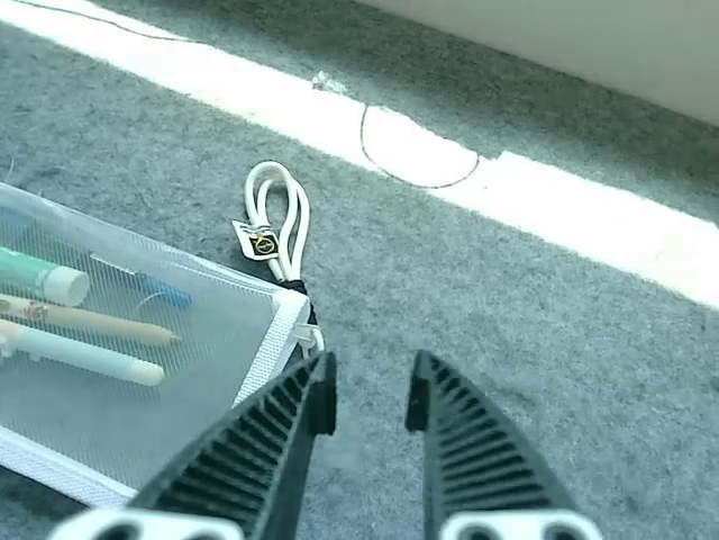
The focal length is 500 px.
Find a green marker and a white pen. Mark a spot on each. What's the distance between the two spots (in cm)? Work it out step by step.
Green marker: pixel (34, 273), depth: about 26.1 cm
White pen: pixel (79, 350), depth: about 25.7 cm
Gap across the image: about 4.6 cm
Depth gap = 26.1 - 25.7 = 0.4 cm
Distance = sqrt(gap across the image^2 + depth gap^2) = sqrt(4.6^2 + 0.4^2) = 4.6 cm
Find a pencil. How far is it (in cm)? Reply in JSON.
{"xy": [96, 321], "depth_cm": 26.7}
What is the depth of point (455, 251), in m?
0.340
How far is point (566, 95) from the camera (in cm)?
45.3
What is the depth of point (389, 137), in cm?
38.8
